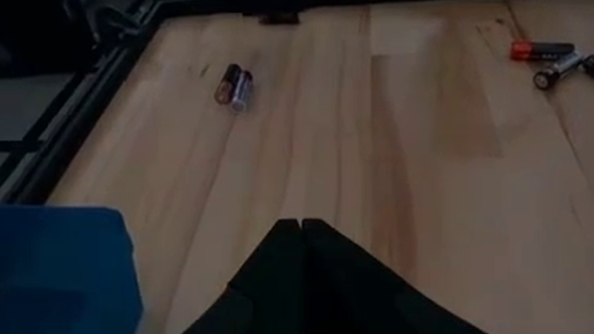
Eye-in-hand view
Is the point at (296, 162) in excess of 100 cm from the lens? no
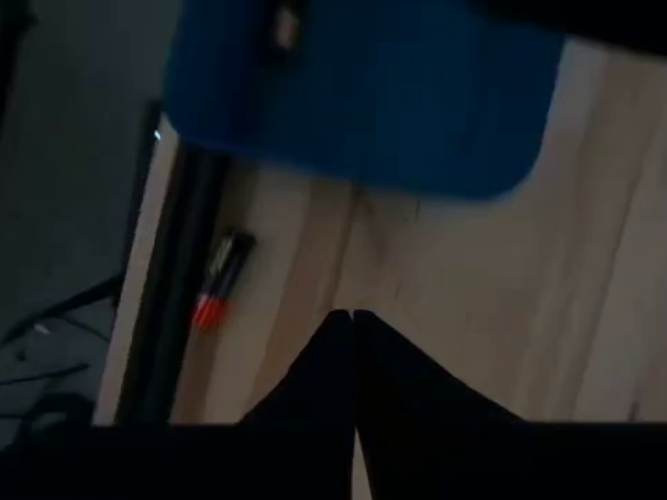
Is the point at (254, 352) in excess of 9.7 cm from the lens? yes
